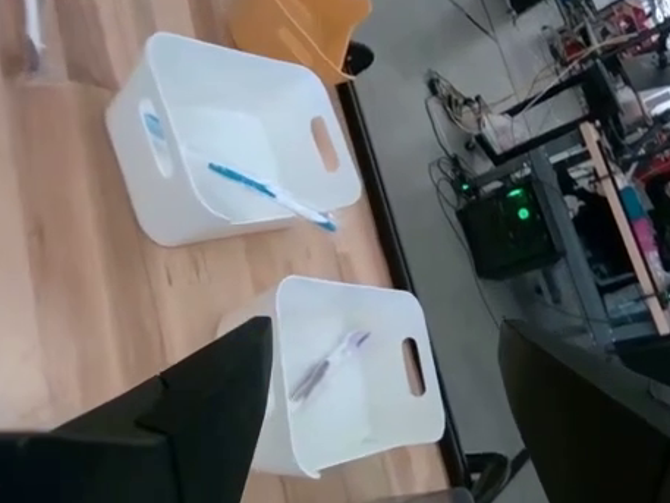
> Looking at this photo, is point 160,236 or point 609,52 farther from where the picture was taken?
It's point 609,52.
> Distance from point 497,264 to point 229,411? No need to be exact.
~310 cm
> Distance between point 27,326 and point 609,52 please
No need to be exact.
approx 383 cm
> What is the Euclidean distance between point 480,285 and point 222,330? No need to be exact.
That's roughly 285 cm.
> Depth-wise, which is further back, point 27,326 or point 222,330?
Point 222,330 lies farther out.
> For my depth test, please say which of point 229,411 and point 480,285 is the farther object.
Point 480,285, I'd say.
